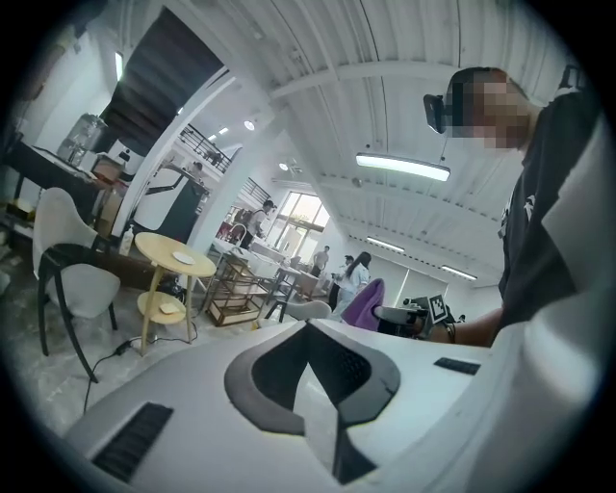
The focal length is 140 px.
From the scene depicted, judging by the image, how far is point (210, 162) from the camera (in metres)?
4.367

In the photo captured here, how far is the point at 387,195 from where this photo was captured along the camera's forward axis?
7.378ft

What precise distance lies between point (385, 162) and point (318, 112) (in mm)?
1107

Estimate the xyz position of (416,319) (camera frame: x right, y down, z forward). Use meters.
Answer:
(0.228, 0.151, 0.247)

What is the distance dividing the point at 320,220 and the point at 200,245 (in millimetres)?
3414

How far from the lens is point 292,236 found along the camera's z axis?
437.1 cm

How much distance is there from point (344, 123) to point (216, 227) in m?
2.063

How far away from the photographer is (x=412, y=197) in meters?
2.062

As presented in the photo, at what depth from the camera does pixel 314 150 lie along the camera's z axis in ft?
7.373

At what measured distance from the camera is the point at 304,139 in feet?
6.631

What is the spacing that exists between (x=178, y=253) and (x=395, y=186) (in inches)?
117.01

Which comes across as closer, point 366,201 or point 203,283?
point 203,283

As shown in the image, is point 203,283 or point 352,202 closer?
point 203,283

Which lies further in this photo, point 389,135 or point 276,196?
point 276,196

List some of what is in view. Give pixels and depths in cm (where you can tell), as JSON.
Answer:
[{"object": "small white plate", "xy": [183, 257], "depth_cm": 76.5}, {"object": "round yellow table", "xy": [166, 245]}]

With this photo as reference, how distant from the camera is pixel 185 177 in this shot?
4.312 ft

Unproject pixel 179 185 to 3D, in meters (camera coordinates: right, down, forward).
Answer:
(-1.506, -0.731, 1.294)

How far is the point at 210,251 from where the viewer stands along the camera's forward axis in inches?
61.33
